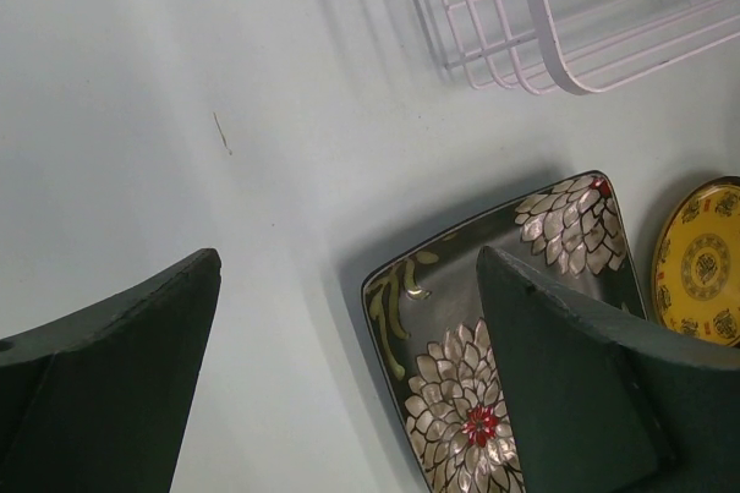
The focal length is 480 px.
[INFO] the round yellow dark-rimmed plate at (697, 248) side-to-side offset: right by 28.1 centimeters
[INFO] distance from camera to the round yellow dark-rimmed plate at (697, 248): 38.2 centimeters
